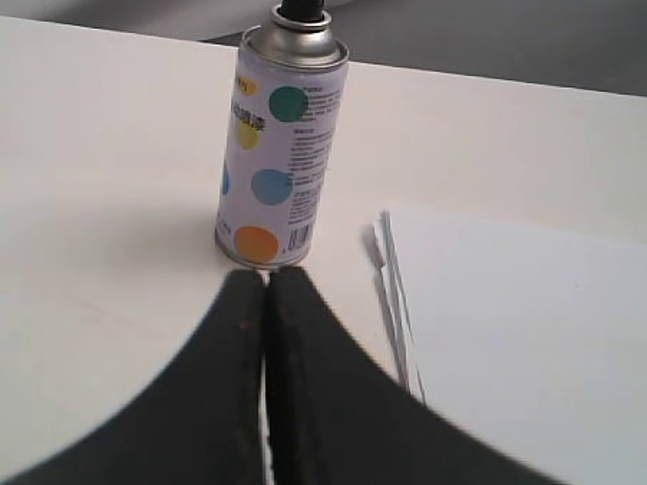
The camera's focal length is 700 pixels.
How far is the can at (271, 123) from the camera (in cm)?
38.0
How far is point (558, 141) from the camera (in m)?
0.604
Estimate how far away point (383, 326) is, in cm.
38.4
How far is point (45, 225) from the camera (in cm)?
42.3
